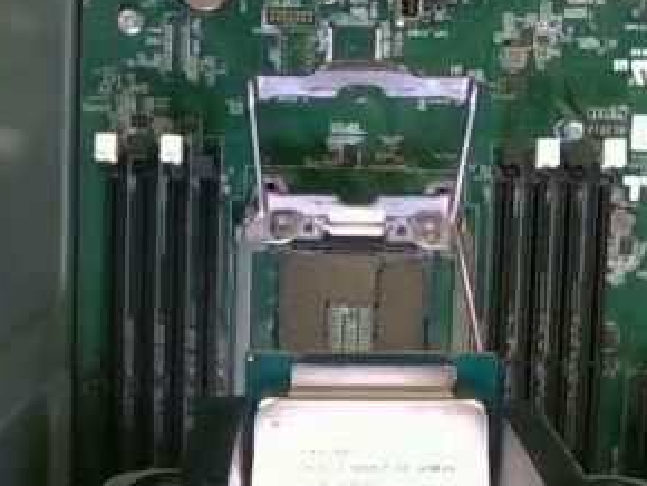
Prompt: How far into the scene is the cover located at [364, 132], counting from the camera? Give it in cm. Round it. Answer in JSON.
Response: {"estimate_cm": 28}

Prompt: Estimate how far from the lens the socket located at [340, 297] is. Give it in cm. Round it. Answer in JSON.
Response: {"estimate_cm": 28}

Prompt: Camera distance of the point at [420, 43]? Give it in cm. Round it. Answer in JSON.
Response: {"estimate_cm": 28}

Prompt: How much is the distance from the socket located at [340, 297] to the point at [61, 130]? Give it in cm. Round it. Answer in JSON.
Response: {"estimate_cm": 10}

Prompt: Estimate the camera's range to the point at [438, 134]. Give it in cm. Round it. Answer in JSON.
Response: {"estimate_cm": 28}

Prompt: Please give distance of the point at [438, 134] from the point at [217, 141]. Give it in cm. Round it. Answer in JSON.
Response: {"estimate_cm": 7}

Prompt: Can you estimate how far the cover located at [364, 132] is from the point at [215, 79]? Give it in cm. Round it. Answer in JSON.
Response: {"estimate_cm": 5}

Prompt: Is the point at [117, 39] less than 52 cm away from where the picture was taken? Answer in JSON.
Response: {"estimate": true}

